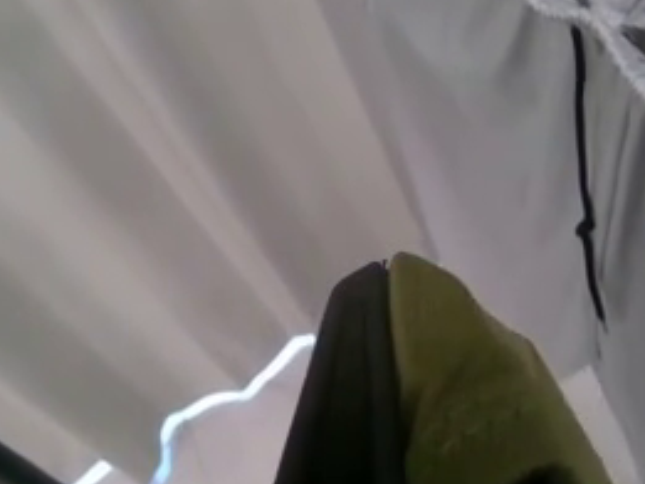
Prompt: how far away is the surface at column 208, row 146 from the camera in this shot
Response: Around 1.103 metres.

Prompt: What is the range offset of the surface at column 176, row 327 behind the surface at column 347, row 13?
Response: Around 0.277 metres.

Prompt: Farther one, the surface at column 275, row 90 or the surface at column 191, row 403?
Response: The surface at column 191, row 403.

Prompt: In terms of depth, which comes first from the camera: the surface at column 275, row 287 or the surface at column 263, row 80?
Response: The surface at column 263, row 80.

